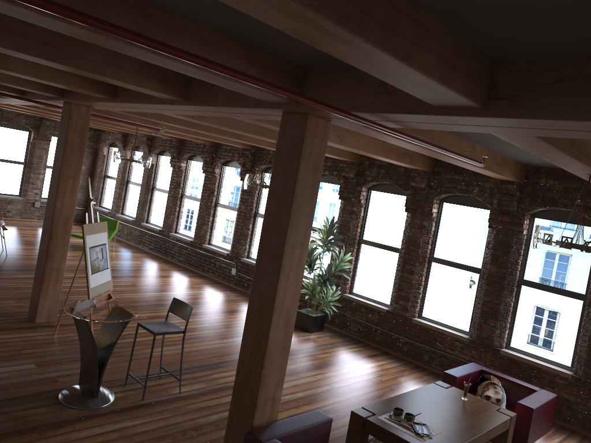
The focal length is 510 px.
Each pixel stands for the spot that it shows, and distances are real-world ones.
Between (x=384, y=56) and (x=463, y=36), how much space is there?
61 cm

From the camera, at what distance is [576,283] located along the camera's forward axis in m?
7.05

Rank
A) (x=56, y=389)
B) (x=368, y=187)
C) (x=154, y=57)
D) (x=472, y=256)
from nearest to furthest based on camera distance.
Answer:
(x=154, y=57) → (x=56, y=389) → (x=472, y=256) → (x=368, y=187)

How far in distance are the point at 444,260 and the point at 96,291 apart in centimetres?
532

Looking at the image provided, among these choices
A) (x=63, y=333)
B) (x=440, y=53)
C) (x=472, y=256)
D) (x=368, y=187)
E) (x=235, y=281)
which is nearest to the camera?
(x=440, y=53)

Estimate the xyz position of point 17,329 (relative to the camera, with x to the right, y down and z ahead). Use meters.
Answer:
(-3.66, 1.73, 6.71)

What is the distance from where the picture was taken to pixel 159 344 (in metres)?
7.10

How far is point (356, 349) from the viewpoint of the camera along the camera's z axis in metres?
8.53

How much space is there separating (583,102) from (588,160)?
224cm

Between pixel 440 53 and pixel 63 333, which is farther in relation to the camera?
pixel 63 333

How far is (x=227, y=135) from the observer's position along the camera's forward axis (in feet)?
29.4

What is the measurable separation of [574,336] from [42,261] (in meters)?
7.37

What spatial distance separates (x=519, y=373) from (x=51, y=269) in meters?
6.73

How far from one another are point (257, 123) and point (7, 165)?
12378mm

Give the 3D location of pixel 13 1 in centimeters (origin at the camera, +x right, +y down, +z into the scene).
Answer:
(-133, -93, 241)

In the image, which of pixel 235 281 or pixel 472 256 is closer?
pixel 472 256

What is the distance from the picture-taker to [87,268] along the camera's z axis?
6.38 metres

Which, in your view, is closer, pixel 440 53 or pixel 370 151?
pixel 440 53

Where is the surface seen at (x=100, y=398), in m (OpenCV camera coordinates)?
(-1.96, 2.02, 5.13)

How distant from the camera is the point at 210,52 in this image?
3.24 m

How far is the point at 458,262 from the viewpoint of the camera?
8218 millimetres

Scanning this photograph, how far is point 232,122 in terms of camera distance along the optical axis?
7.15 m

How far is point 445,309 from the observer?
826cm
